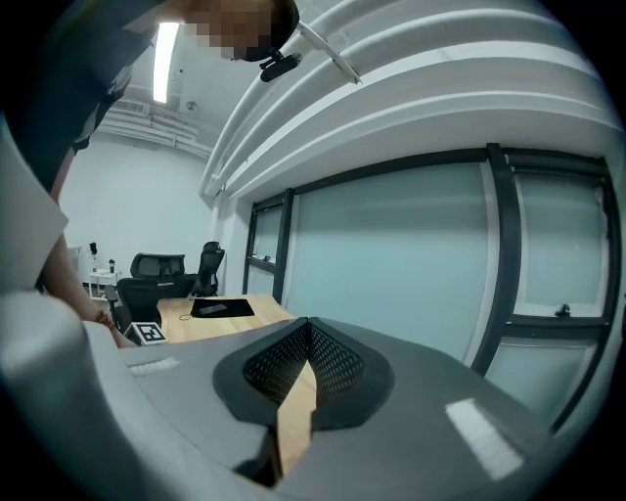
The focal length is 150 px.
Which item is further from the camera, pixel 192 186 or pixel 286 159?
pixel 192 186

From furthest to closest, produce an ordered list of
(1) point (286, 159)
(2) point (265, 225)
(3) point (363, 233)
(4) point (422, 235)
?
(2) point (265, 225) → (1) point (286, 159) → (3) point (363, 233) → (4) point (422, 235)

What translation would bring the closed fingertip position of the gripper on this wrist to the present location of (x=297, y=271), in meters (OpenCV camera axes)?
(-0.148, 0.188, 1.342)

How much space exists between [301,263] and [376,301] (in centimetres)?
77.2

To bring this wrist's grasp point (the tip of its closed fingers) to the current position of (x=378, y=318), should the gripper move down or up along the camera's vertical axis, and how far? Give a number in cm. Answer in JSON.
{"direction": "down", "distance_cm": 39.6}

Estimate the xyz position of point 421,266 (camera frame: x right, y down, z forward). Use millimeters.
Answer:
(595, 108, 714)

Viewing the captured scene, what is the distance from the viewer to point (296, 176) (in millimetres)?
1345

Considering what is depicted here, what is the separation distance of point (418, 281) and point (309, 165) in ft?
3.738

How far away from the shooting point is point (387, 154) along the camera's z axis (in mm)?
800

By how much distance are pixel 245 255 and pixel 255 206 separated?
35.46 inches

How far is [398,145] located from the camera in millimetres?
699

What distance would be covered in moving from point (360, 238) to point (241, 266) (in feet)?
7.421

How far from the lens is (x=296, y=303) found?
1405 mm

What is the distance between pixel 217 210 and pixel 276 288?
8.130ft

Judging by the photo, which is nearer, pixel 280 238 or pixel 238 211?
pixel 280 238

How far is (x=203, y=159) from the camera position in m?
2.877

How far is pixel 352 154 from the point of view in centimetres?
89.4

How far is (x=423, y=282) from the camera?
0.694 metres

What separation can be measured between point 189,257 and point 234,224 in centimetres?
165.6

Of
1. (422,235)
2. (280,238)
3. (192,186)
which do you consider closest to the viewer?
(422,235)

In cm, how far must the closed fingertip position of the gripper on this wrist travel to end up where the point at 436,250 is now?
87.1

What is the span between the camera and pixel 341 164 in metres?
1.042

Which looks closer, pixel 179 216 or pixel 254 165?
pixel 254 165

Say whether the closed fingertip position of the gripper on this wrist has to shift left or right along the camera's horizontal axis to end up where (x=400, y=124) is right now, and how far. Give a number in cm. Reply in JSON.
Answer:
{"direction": "right", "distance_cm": 44.6}

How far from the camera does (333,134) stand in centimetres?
85.1

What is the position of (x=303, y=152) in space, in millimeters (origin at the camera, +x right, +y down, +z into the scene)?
(-78, -757, 1063)

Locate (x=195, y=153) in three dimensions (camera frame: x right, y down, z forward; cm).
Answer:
(-281.2, -223.8, 261.8)
